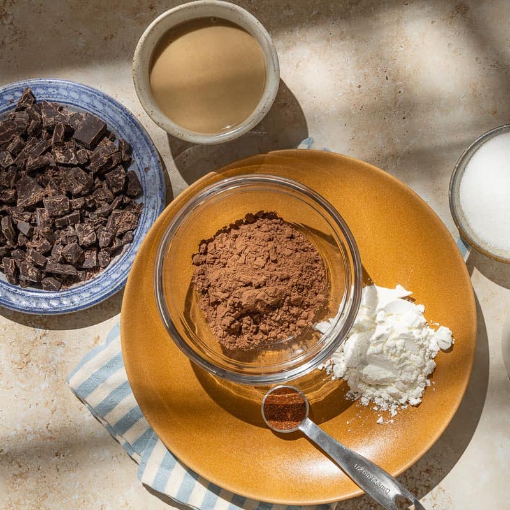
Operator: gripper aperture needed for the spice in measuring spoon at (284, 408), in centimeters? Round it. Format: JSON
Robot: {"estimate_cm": 3}
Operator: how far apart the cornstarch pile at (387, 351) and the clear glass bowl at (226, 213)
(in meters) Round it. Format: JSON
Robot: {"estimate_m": 0.13}
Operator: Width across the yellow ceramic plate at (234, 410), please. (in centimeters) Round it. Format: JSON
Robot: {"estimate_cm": 22}
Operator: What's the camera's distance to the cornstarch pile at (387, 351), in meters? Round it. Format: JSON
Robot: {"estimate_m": 0.43}
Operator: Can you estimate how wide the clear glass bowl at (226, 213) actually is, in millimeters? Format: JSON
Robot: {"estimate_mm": 127}
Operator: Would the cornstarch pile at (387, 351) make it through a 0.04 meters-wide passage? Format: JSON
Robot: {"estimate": false}
